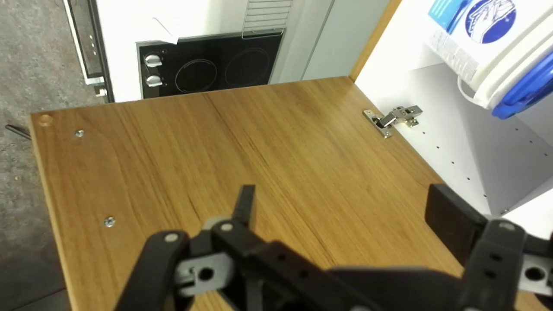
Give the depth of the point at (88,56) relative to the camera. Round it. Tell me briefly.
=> The range from the camera to the point at (88,56) is 1.22 metres.
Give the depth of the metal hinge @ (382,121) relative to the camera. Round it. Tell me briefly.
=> The range from the camera to the metal hinge @ (382,121) is 0.51 metres.
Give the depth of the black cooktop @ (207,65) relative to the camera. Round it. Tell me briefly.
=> The range from the camera to the black cooktop @ (207,65) is 1.11 metres.
